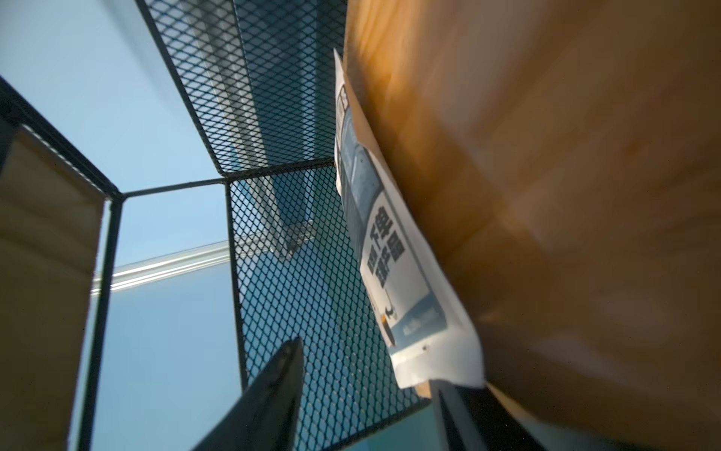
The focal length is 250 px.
how far is it the spot at (307,367) to the spot at (144,233)
I need it in inches. Answer: 17.1
which one is more distant the spot at (307,367) or the spot at (144,233) Answer: spot at (144,233)
From the camera's point of view, how much farther is the spot at (177,304) than the spot at (169,124)? I need it in inches. Answer: 9.4
Is the spot at (99,89) in excess of 6 inches from the lens? Yes or no? Answer: Yes.
